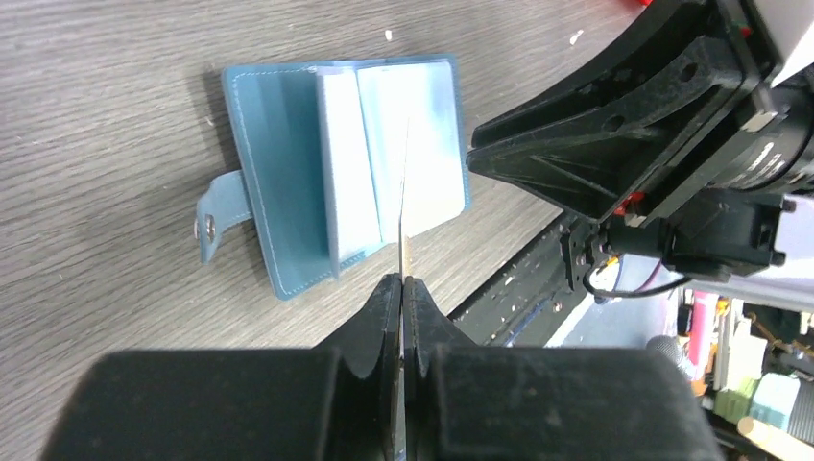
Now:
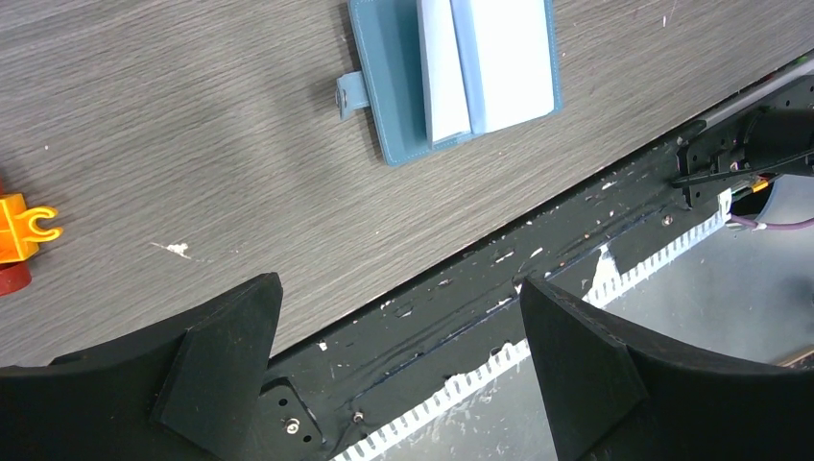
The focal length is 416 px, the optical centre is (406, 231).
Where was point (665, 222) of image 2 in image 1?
[556, 309]
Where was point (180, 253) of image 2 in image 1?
out of view
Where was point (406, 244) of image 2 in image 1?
hidden
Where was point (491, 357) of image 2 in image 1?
out of view
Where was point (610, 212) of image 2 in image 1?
[512, 307]
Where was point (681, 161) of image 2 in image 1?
[563, 248]
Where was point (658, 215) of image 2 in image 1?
[550, 303]
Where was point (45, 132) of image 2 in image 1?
out of view
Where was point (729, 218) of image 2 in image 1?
[596, 295]
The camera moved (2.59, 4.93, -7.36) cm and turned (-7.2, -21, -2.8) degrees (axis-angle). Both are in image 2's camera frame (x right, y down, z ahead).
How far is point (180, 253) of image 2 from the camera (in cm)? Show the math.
In image 1: out of view, so can't triangulate
Depth by eye ≈ 25.6 cm
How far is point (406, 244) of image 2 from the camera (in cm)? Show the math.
In image 1: hidden, so can't triangulate
Depth by eye ≈ 31.4 cm
